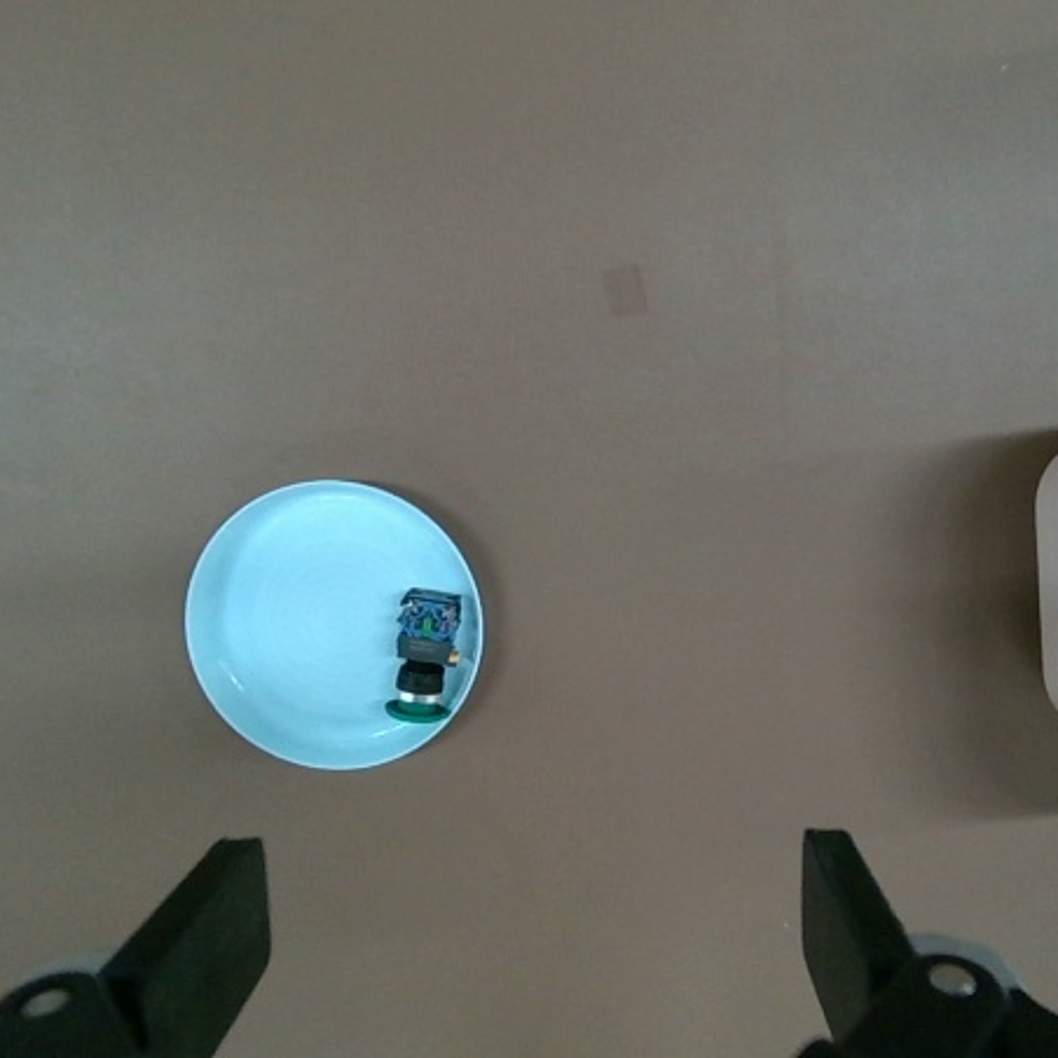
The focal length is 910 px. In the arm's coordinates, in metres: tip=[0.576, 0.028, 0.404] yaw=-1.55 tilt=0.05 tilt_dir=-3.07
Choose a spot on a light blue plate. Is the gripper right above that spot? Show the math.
Light blue plate: at (300, 579)
Going straight down, the gripper lands at: (579, 513)
Error right in the picture ≈ -0.178 m
Error up in the picture ≈ -0.037 m
Picture right, in the arm's axes = (cos(yaw), sin(yaw)) = (cos(-1.55), sin(-1.55)) = (0.021, -1.000)
Picture up, in the arm's axes = (-sin(yaw), cos(yaw)) = (1.000, 0.021)
Move = error right · picture right + error up · picture up = -0.178 · (0.021, -1.000) + (-0.037) · (1.000, 0.021) = (-0.041, 0.177) m
Target = tip + move = (0.576, 0.028) + (-0.041, 0.177) = (0.535, 0.205) m
Length of the move = √((-0.041)² + 0.177²) = 0.182 m
Lined up (within 0.02 m)? 0.182 ≥ 0.02, so no
